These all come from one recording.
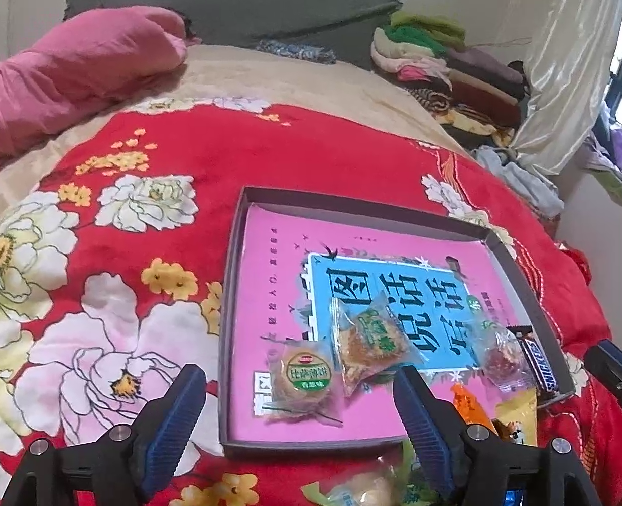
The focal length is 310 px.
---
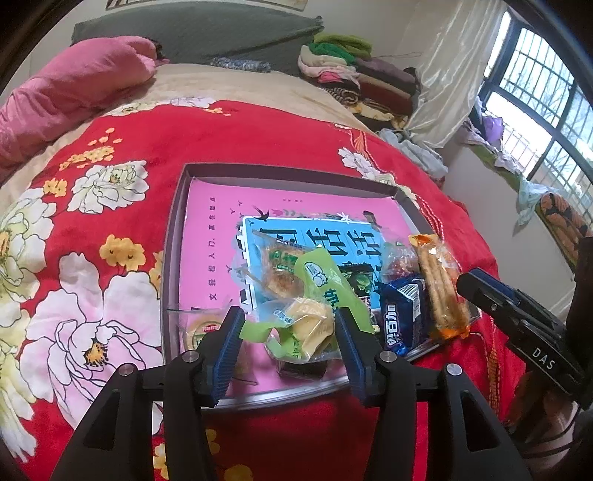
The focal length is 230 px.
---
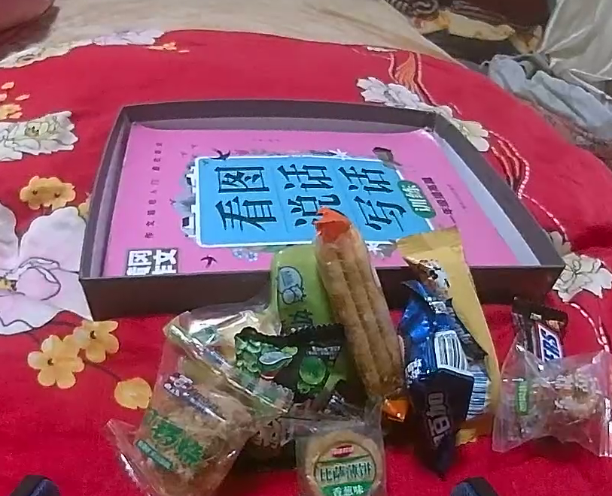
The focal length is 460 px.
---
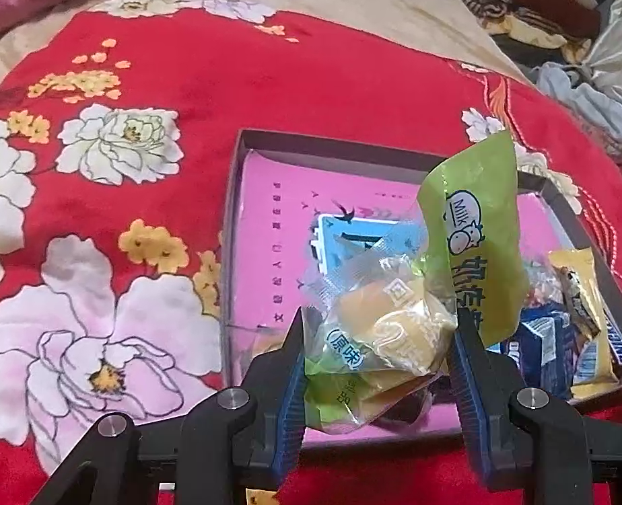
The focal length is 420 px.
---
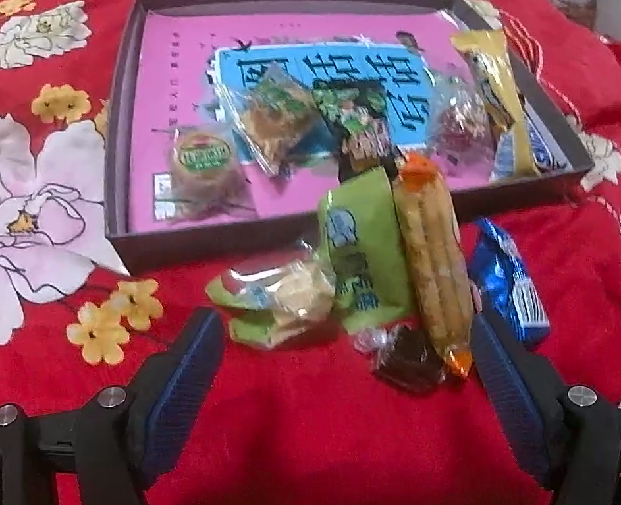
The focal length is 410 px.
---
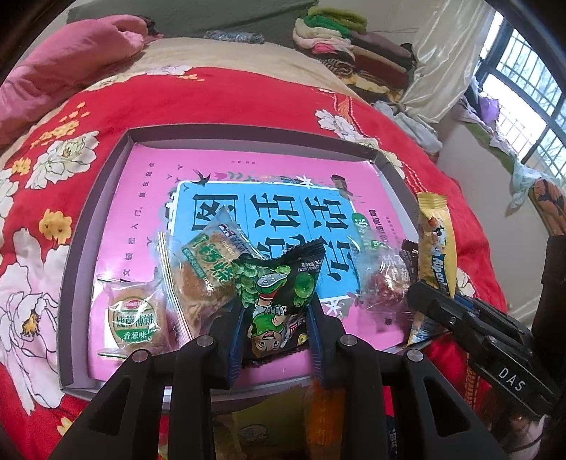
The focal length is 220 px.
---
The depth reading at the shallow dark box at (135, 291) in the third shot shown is 0.221m.
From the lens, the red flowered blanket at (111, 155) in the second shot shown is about 0.217m away.
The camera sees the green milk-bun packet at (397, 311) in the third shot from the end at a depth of 0.100m.
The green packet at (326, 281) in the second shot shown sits 0.139m from the camera.
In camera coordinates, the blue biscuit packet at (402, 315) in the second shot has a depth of 0.153m.
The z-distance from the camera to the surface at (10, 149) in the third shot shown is 0.325m.
